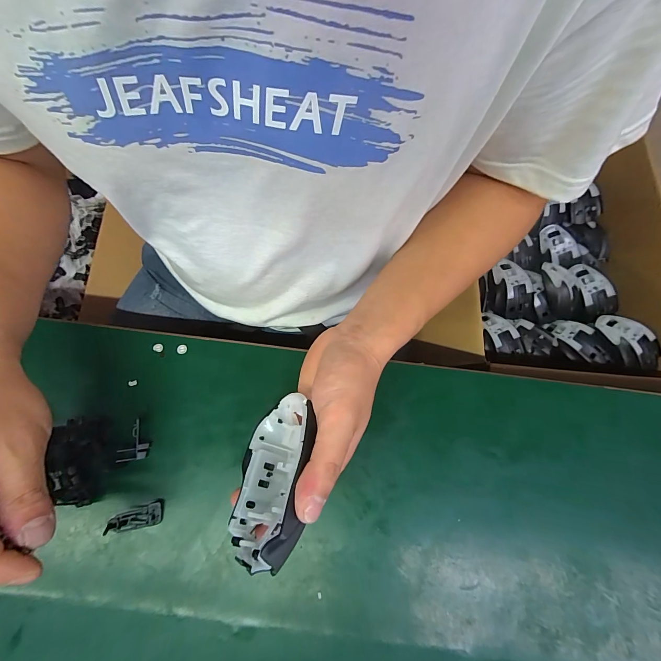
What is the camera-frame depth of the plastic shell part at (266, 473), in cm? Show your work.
Edges: (296, 392), (252, 575)
Actual span parallel to the image plane ≈ 13.6 cm
Apparent span = √((296 - 252)² + (575 - 392)²) = 188 px
Focal length ≈ 320 px
Depth = focal length · actual span / apparent span = 320 · 13.6 / 188 = 23.1 cm
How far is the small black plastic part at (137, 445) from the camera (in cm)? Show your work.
Edges: (140, 420), (115, 461)
Actual span parallel to the image plane ≈ 4.8 cm
Apparent span = √((140 - 115)² + (461 - 420)²) = 48 px
Depth = focal length · actual span / apparent span = 320 · 4.8 / 48 = 32.0 cm
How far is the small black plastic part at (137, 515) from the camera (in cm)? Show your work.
Edges: (102, 531), (164, 509)
Actual span parallel to the image plane ≈ 5.9 cm
Apparent span = √((164 - 102)² + (531 - 509)²) = 66 px
Depth = focal length · actual span / apparent span = 320 · 5.9 / 66 = 28.6 cm
